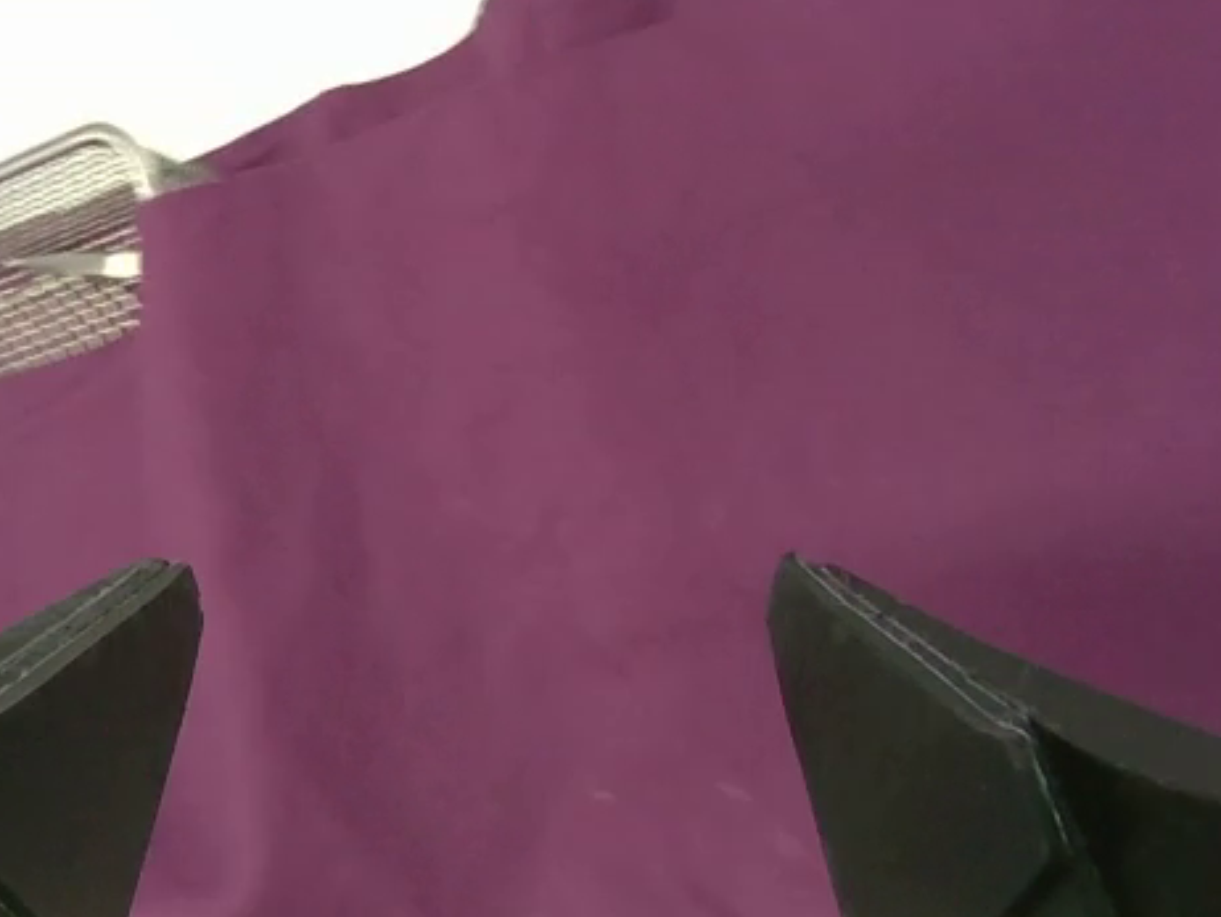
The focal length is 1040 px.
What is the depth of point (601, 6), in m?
0.324
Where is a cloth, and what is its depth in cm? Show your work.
Pixel: (868, 223)
Edges: (486, 7), (816, 837)
Span in the image = sqrt((816 - 486)**2 + (837 - 7)**2) = 893 px
Actual span ~ 26.9 cm
Depth = focal length * actual span / span in the image = 1040 * 26.9 / 893 = 31.3 cm
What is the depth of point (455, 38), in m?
0.350
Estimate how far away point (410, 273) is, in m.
0.323
